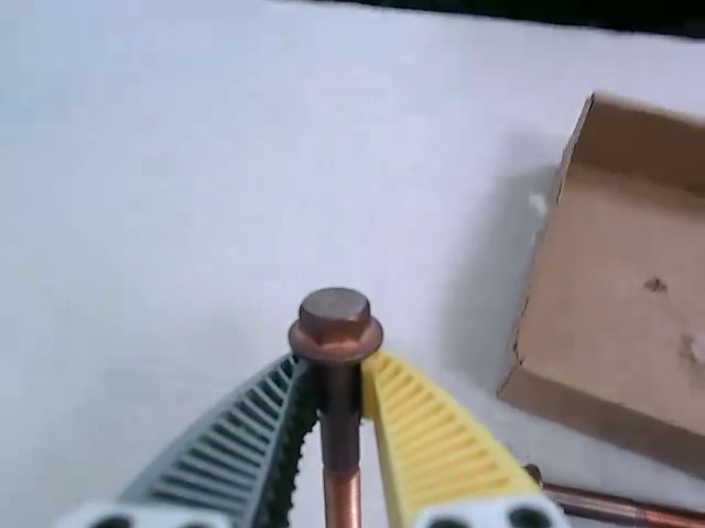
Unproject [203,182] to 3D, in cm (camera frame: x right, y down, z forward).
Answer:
(-8.9, -5.0, 29.9)

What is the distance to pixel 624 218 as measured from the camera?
0.892 feet

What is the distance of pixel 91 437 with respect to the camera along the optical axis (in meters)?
0.215

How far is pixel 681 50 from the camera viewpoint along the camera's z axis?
0.357 meters

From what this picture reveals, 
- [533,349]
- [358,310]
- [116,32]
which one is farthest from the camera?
[116,32]

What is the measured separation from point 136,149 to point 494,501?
0.306m

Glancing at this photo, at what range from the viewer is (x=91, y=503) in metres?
0.200

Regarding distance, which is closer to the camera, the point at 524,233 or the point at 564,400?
the point at 564,400

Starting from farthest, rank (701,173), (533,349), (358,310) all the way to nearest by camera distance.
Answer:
(701,173) → (533,349) → (358,310)

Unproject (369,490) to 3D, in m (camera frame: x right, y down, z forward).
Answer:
(0.007, 0.090, 0.199)

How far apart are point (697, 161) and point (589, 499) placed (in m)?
0.187

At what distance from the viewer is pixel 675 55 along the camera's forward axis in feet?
1.163

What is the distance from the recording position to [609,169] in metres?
0.288

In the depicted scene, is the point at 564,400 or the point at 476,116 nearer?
the point at 564,400

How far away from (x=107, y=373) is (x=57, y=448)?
36 millimetres

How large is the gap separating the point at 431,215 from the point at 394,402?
185 mm

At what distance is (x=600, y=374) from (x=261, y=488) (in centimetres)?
18.8

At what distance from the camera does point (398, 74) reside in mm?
353

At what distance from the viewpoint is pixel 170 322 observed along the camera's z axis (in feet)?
0.804

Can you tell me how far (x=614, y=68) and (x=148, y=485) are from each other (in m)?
0.383

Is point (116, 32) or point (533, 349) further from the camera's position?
point (116, 32)

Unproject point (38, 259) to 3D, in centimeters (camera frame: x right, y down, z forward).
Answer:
(-17.1, -0.3, 27.1)

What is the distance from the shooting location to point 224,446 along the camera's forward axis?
0.093m
